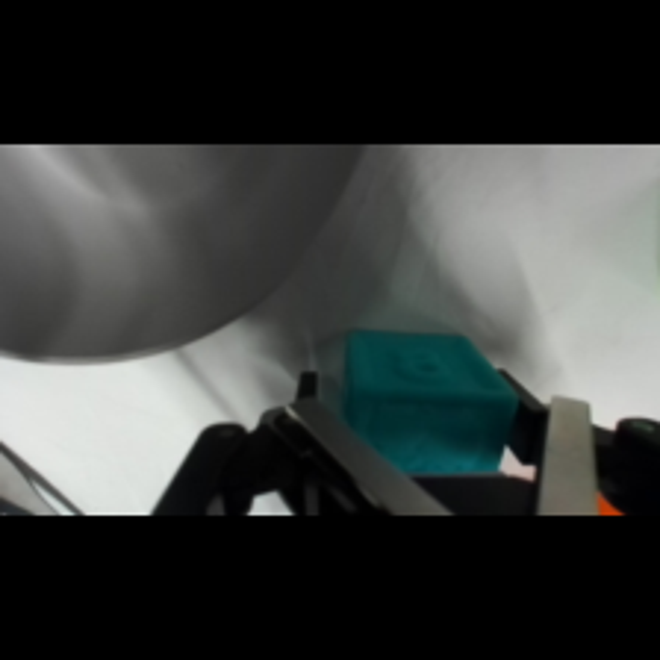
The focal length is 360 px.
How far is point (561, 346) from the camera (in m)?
0.168
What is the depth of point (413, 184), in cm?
14.3
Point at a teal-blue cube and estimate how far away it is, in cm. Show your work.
Location: (428, 405)
Edge pixels: (346, 399), (514, 410)
Span in pixels = sqrt((514 - 346)^2 + (410 - 399)^2) = 168 px
True span ≈ 5.5 cm
Depth = focal length * true span / span in pixels = 360 * 5.5 / 168 = 11.8 cm
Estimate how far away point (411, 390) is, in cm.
11.7
